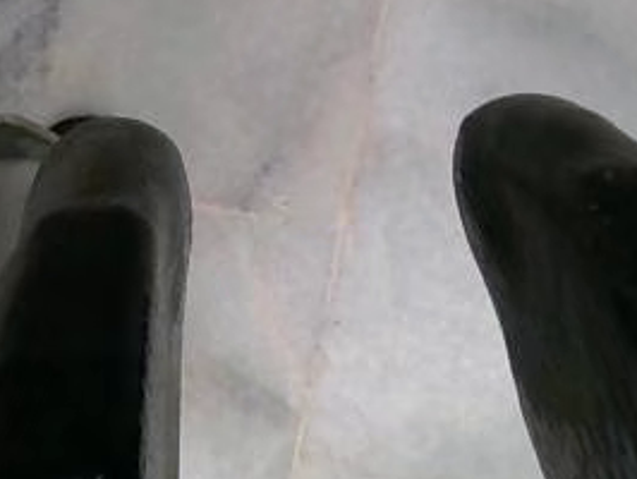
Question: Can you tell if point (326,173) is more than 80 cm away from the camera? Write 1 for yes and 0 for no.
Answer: 0

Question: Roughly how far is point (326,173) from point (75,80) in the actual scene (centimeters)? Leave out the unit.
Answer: 17.2

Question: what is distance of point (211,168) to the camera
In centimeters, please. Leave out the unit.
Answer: 61.8

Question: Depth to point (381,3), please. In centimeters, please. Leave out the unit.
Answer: 61.3

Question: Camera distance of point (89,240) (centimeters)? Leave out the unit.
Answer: 6.7

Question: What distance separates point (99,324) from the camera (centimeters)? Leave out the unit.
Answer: 6.1

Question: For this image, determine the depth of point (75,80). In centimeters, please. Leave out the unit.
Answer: 59.6

